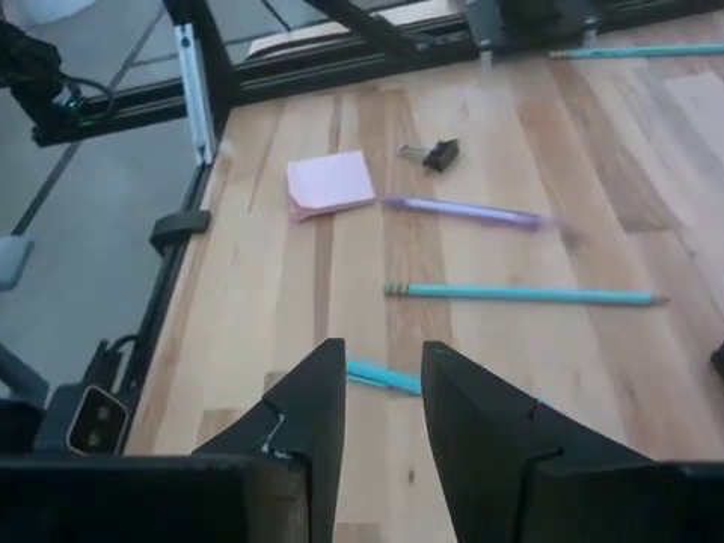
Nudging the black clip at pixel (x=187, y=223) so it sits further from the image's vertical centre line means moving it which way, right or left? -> left
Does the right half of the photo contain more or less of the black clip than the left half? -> less
